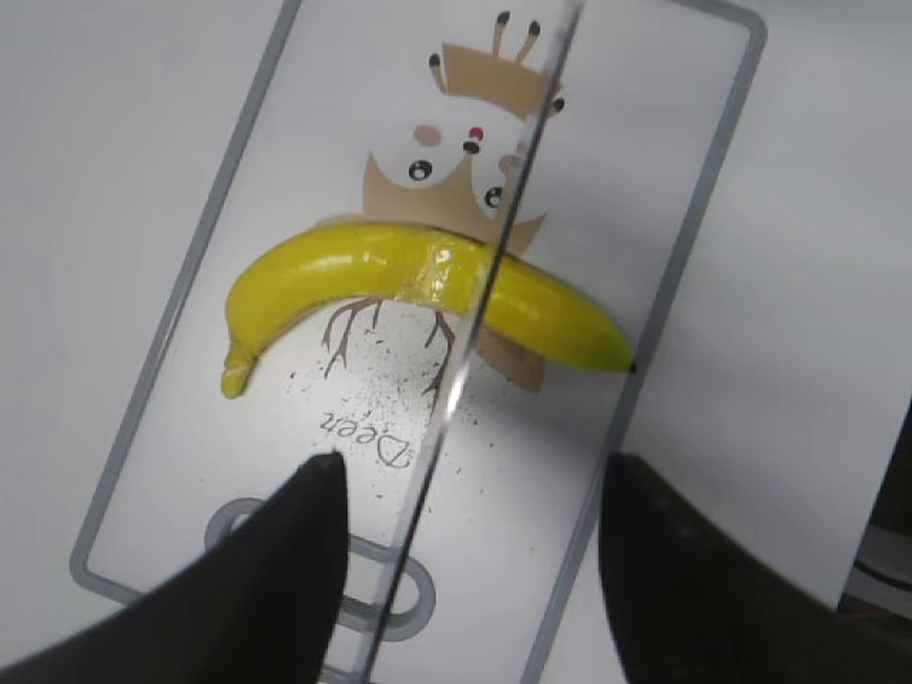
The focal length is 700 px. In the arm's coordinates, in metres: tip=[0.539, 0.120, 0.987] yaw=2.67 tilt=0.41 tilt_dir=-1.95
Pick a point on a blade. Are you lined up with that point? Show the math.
Blade: at (458, 366)
Where the gripper would land: (484, 414)
Gap right in the picture ≈ -0.012 m
Gap up in the picture ≈ 0.022 m
Picture right, in the arm's axes = (cos(yaw), sin(yaw)) = (cos(2.67), sin(2.67)) = (-0.891, 0.454)
Picture up, in the arm's axes = (-sin(yaw), cos(yaw)) = (-0.454, -0.891)
Move = gap right * picture right + gap up * picture up = -0.012 * (-0.891, 0.454) + 0.022 * (-0.454, -0.891) = (0.001, -0.025) m
New position = tip + move = (0.539, 0.120) + (0.001, -0.025) = (0.540, 0.095) m
Length of the move = sqrt(0.001^2 + (-0.025)^2) = 0.025 m
Lined up (within 0.02 m)? 0.025 >= 0.02, so no
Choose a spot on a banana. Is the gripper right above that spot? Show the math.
Banana: at (416, 264)
Where the gripper would land: (484, 414)
Gap right in the picture ≈ -0.029 m
Gap up in the picture ≈ 0.066 m
Picture right, in the arm's axes = (cos(yaw), sin(yaw)) = (cos(2.67), sin(2.67)) = (-0.891, 0.454)
Picture up, in the arm's axes = (-sin(yaw), cos(yaw)) = (-0.454, -0.891)
Move = gap right * picture right + gap up * picture up = -0.029 * (-0.891, 0.454) + 0.066 * (-0.454, -0.891) = (-0.004, -0.072) m
New position = tip + move = (0.539, 0.120) + (-0.004, -0.072) = (0.535, 0.048) m
Length of the move = sqrt((-0.004)^2 + (-0.072)^2) = 0.072 m
Lined up (within 0.02 m)? 0.072 >= 0.02, so no
